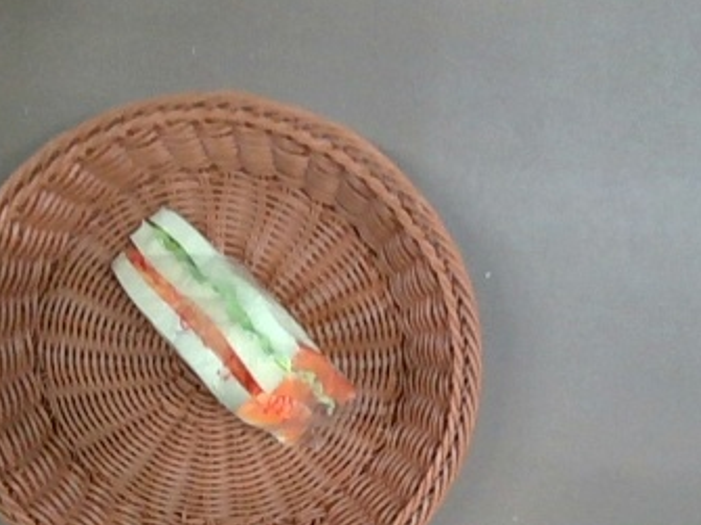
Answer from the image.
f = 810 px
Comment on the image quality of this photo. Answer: Slightly blurry, with soft, muted lighting
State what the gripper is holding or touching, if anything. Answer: No gripper is visible in the photo, and nothing is seen being held.
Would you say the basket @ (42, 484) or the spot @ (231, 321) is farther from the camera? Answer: Looks like the basket.
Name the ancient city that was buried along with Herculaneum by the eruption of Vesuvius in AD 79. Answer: Pompeii
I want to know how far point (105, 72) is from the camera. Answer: 474mm from the camera.
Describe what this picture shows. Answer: A round brown wicker basket on a plain grey surface holds a single wrapped item with pale, green and orange-red layers, resembling a packaged sandwich.
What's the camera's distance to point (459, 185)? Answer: I'd estimate 488mm.
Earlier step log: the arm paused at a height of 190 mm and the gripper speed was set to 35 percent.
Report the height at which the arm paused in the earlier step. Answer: The arm paused at a height of 190 mm.
